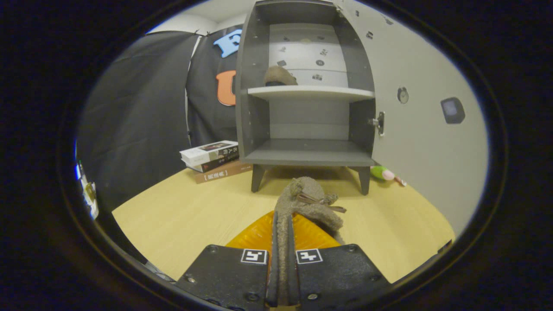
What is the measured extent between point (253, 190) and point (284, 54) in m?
0.67

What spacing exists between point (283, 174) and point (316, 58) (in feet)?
2.00

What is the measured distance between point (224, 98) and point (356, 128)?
2.446 ft

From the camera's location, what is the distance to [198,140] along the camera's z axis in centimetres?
87.3

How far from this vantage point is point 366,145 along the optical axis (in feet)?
1.23

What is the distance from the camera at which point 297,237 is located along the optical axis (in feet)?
0.30

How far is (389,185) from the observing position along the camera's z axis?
1.267ft

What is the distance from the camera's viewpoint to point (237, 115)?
0.32 meters

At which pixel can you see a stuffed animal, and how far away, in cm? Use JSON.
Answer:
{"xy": [302, 203], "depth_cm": 15.1}

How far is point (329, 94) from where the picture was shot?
34.6 cm

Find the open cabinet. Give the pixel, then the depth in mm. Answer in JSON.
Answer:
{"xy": [309, 86], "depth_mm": 302}

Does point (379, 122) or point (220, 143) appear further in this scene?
point (220, 143)

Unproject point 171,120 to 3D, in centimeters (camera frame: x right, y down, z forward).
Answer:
(-73.7, -28.5, 69.0)

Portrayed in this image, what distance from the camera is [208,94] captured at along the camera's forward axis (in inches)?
29.31

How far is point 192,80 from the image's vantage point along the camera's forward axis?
716mm

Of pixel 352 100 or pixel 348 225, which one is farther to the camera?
pixel 352 100

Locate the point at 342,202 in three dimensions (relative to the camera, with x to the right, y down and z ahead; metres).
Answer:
(0.175, 0.146, 0.344)

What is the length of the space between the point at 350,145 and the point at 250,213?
1.330 ft

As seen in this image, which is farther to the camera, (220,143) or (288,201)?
(220,143)
